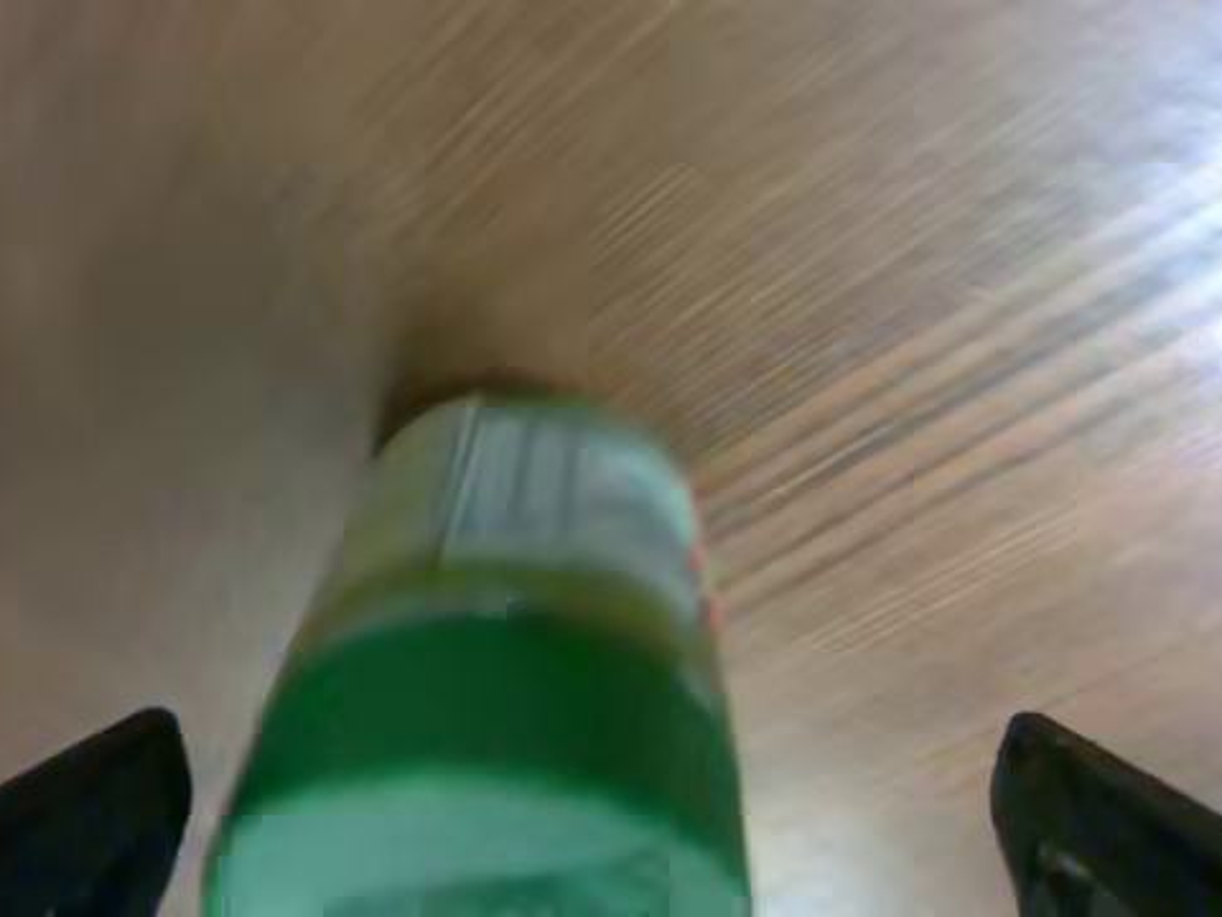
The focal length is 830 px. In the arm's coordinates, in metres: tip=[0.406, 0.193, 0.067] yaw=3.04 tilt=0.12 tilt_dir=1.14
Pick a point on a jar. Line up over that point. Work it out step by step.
Jar: pixel (515, 689)
Going straight down, the gripper lands at: (578, 759)
Offset right in the picture ≈ -0.008 m
Offset up in the picture ≈ 0.008 m
Picture right, in the arm's axes = (cos(yaw), sin(yaw)) = (cos(3.04), sin(3.04)) = (-0.995, 0.101)
Picture up, in the arm's axes = (-sin(yaw), cos(yaw)) = (-0.101, -0.995)
Move = offset right · picture right + offset up · picture up = -0.008 · (-0.995, 0.101) + 0.008 · (-0.101, -0.995) = (0.007, -0.009) m
Target = tip + move = (0.406, 0.193) + (0.007, -0.009) = (0.413, 0.184) m
Distance to move = √(0.007² + (-0.009)²) = 0.011 m
Lined up already (within 0.02 m)? 0.011 < 0.02, so yes
